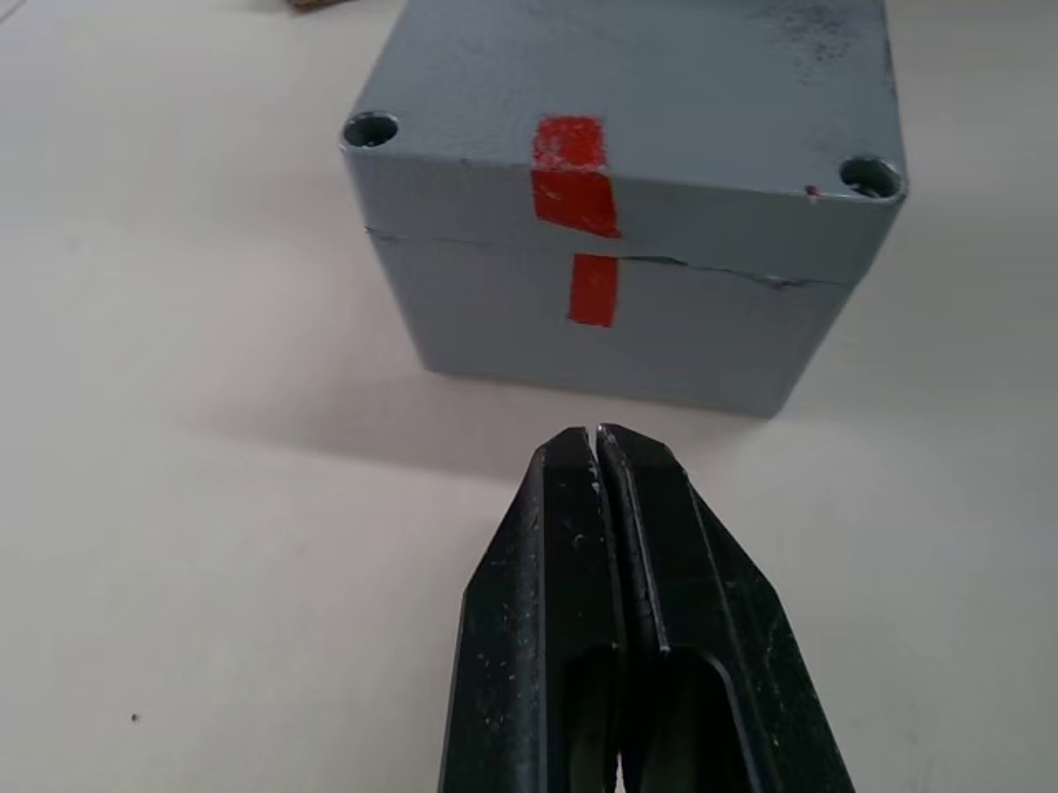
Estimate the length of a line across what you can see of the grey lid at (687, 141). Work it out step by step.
Actual size ≈ 7.1 cm
Opposite edges: (389, 141), (900, 141)
Apparent size = 900 − 389 = 511 px
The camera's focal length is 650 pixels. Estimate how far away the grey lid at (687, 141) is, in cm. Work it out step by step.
Depth = focal length × actual size ÷ apparent size = 650 × 7.1 ÷ 511 = 9.0 cm
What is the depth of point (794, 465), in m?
0.124
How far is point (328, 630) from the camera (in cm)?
11.2
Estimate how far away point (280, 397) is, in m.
0.137
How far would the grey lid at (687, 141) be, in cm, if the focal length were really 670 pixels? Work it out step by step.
Depth = focal length × actual size ÷ apparent size = 670 × 7.1 ÷ 511 = 9.3 cm
